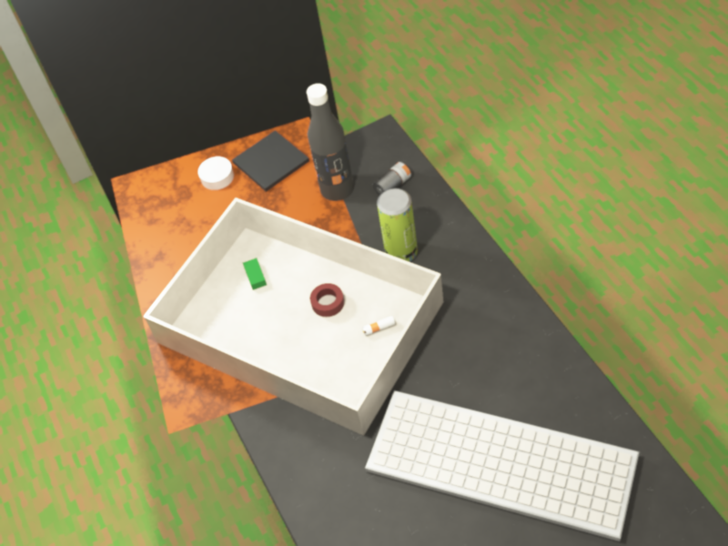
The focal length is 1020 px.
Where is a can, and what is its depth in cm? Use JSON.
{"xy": [398, 224], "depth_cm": 157.7}
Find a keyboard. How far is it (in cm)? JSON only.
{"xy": [505, 464], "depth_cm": 141.6}
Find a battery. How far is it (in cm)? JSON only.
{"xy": [379, 326], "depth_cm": 157.8}
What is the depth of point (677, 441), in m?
2.139
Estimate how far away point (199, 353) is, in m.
1.569
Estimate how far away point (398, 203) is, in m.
1.566
